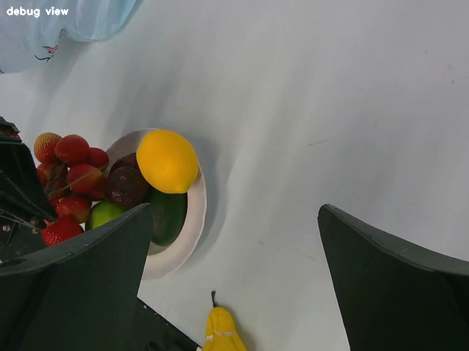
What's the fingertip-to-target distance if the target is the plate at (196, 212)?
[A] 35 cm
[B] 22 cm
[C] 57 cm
[B]
